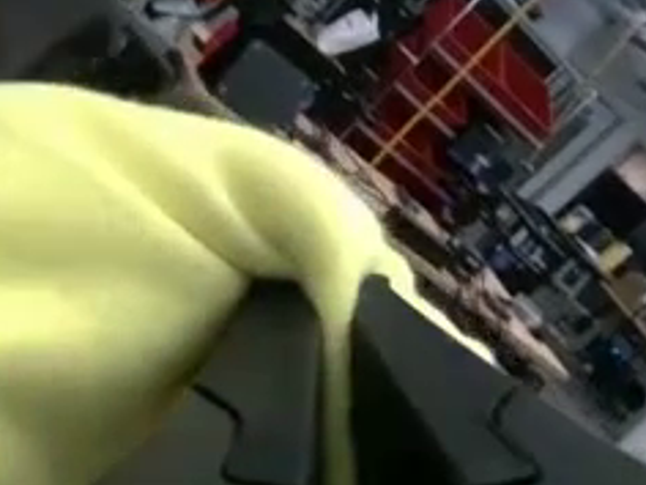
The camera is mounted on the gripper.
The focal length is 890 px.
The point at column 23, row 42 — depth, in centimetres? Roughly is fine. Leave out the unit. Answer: 17
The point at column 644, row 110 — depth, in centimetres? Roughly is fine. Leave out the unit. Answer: 585
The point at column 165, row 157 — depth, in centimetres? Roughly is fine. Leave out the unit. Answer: 10
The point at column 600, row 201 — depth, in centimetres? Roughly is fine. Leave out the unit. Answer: 581
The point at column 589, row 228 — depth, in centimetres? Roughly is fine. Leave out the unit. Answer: 584
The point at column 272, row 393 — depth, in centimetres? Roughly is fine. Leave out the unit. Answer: 7
